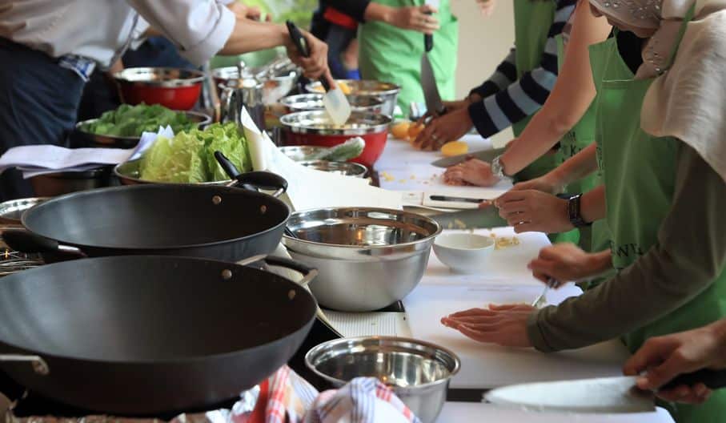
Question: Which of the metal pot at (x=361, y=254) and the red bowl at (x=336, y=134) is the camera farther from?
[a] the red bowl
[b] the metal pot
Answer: [a]

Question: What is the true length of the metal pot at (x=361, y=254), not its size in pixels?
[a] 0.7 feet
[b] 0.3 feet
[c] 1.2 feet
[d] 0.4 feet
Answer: [a]

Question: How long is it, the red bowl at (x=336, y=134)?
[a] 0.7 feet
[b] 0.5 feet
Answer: [a]

